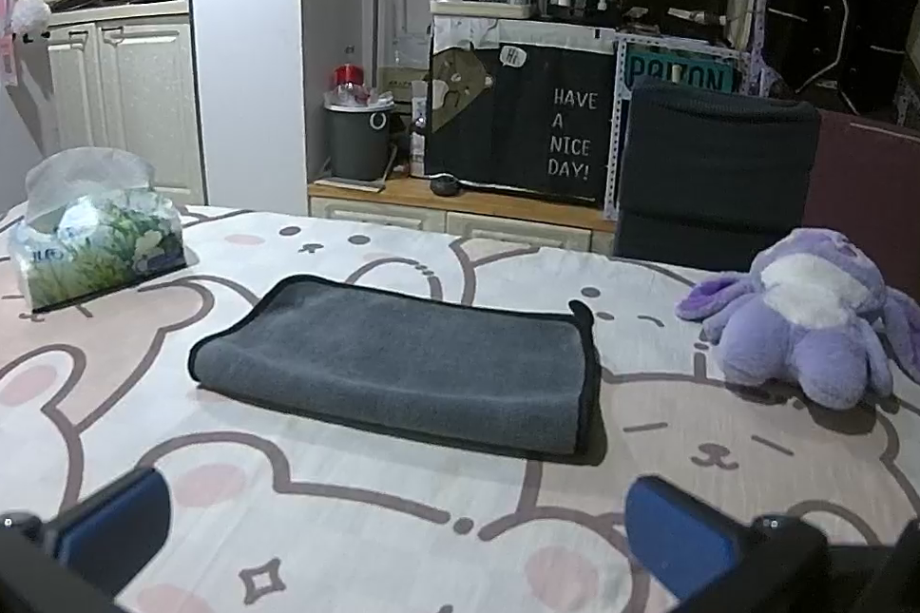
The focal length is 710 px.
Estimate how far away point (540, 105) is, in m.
2.163
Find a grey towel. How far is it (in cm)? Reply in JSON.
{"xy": [497, 380], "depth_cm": 53.1}
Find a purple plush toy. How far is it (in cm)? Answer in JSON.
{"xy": [809, 311], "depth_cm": 50.9}
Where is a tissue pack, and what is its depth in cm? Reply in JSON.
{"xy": [96, 230], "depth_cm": 64.9}
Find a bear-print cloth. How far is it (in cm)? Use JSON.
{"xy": [317, 543], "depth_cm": 40.1}
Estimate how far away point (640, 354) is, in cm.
58.1
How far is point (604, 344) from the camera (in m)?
0.598
